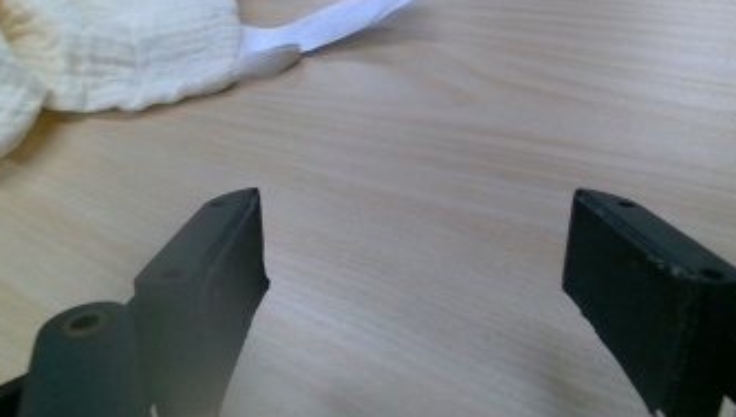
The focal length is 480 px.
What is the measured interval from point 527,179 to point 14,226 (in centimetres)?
18.8

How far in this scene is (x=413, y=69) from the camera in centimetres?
19.9

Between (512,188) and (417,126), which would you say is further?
(417,126)

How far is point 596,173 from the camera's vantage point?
0.15m

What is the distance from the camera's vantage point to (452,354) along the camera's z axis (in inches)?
4.97

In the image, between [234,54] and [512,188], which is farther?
[234,54]

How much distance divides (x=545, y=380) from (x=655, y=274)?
0.187ft

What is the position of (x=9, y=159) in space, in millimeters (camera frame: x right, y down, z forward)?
(-153, -21, 203)

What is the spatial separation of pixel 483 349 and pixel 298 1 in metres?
0.20

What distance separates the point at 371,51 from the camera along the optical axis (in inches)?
8.28

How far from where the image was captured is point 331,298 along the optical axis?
0.14m

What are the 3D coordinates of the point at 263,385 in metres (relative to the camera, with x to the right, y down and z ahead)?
(-0.028, 0.047, 0.130)

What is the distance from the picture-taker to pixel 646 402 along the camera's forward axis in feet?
0.25

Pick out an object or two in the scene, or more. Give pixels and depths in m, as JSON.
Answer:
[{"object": "strap", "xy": [336, 18], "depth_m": 0.221}, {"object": "cloth", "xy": [47, 47], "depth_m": 0.227}]

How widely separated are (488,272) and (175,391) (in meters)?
0.09

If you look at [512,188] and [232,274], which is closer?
[232,274]

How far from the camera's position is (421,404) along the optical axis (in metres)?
0.12

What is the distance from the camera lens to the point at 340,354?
0.13 metres
